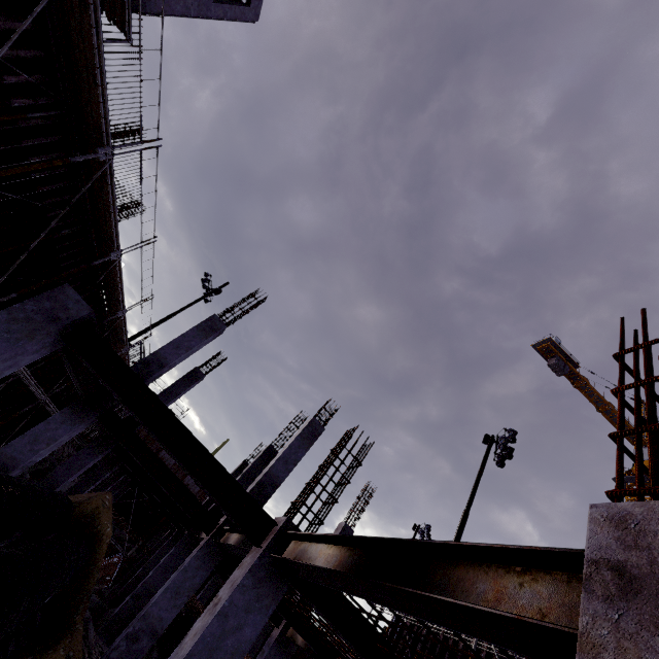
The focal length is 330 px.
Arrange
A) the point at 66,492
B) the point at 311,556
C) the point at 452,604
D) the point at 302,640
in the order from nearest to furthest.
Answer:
the point at 452,604 < the point at 311,556 < the point at 302,640 < the point at 66,492

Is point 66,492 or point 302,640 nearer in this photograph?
point 302,640

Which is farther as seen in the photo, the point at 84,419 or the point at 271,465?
the point at 271,465

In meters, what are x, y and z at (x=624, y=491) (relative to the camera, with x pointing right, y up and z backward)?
(1.43, -0.78, -1.59)

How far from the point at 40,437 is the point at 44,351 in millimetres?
4609

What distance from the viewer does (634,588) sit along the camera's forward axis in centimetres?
125

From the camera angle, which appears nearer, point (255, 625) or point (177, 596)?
point (255, 625)

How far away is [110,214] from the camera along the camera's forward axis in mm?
10188

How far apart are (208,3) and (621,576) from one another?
20.4 metres

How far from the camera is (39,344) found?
482 centimetres

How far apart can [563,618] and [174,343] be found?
10804 millimetres

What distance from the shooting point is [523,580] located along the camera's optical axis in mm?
1883

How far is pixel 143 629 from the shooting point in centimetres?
731

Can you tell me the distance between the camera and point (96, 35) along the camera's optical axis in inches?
252

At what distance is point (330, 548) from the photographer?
3.88 m

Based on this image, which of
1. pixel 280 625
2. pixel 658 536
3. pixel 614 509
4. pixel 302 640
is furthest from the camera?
pixel 280 625

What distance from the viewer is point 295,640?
1168 cm

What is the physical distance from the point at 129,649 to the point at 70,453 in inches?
1007

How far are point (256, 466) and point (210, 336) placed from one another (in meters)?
6.86

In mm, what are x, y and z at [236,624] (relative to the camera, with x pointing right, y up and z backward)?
(-1190, -3767, -4207)

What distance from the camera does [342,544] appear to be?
369 cm

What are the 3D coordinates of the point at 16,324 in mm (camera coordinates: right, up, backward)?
(-4398, 65, -4637)

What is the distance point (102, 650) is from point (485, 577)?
1695 centimetres
